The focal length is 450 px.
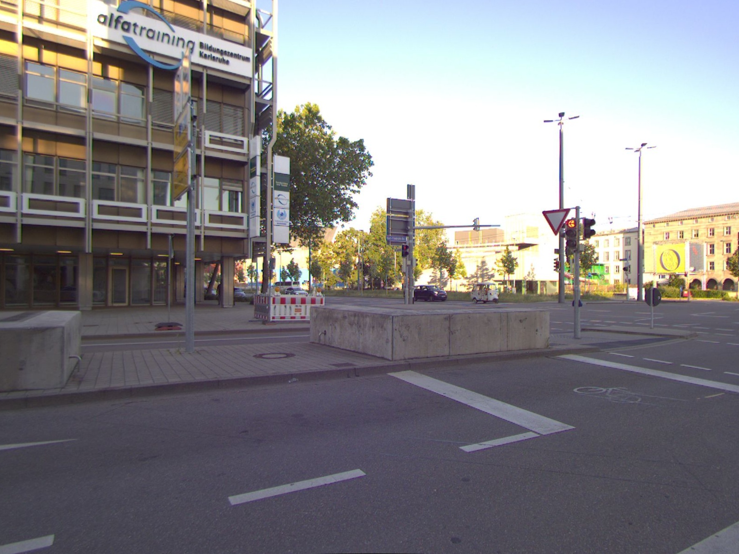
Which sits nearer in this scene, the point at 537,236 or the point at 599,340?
the point at 599,340

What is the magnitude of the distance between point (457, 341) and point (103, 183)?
2740cm

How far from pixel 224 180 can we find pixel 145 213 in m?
4.83

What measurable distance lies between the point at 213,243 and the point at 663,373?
882 inches

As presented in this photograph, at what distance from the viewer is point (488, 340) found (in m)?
8.71

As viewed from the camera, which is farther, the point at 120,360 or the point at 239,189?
the point at 239,189

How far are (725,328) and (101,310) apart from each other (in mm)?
25988

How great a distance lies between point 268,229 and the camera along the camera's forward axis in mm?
27491

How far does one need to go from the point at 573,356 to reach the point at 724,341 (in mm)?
5410

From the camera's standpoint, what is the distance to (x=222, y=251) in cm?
2813

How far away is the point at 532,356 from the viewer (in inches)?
337

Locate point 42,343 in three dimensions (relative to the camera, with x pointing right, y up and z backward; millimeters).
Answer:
(-3788, -744, -5308)

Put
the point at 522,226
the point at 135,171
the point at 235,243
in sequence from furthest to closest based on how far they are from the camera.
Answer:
the point at 522,226, the point at 235,243, the point at 135,171

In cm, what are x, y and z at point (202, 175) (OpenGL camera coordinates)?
(-926, 541, -2539)

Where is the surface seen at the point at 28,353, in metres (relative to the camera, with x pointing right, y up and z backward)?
(-3.91, -0.85, -5.26)

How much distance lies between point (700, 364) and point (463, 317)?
4.23 metres

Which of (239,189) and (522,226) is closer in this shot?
(239,189)

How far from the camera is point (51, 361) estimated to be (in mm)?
5345

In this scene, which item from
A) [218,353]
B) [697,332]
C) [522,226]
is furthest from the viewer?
[522,226]

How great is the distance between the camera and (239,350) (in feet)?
28.4

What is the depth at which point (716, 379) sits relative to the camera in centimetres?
688

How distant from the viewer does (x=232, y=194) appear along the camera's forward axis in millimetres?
28624

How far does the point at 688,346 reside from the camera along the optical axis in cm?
1014
